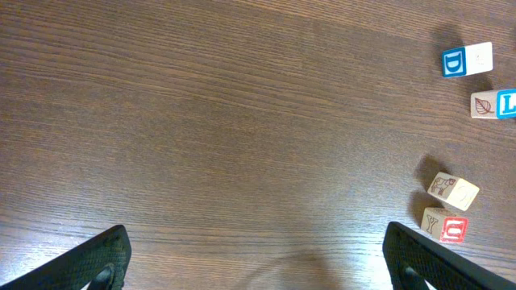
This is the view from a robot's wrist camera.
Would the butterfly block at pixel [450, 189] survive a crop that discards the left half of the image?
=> Yes
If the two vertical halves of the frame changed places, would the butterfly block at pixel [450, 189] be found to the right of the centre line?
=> No
